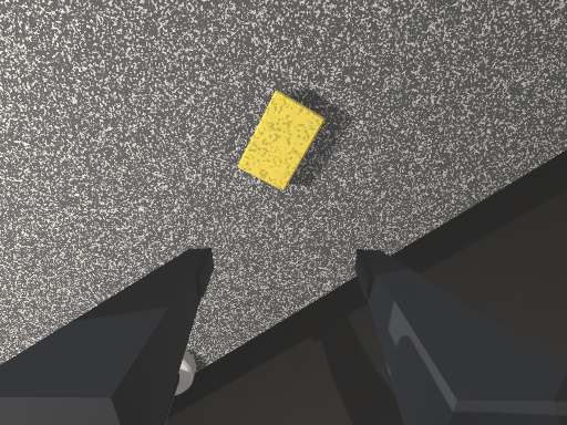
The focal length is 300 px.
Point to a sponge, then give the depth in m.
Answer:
(280, 141), 0.308 m

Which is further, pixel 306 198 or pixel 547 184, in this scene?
pixel 547 184

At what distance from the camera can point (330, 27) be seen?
0.30 m

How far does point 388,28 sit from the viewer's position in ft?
0.98

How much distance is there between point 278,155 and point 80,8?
23.2 cm

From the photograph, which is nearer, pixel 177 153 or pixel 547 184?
pixel 177 153

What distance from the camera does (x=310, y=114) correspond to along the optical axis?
0.981 feet

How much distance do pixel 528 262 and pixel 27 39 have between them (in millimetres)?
843

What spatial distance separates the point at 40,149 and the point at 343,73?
340 millimetres

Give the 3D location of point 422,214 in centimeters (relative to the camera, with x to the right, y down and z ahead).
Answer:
(17.2, 0.2, 37.4)

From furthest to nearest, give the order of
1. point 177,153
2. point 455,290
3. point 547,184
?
point 547,184 > point 455,290 > point 177,153

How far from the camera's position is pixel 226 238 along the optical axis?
1.248ft

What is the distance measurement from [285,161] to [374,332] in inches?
21.71

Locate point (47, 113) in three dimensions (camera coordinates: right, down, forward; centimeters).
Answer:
(-25.0, -10.5, 32.0)

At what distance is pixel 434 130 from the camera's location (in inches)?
13.21

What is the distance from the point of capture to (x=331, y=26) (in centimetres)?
29.6

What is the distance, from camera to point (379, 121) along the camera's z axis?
0.33 m

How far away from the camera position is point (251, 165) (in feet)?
1.04
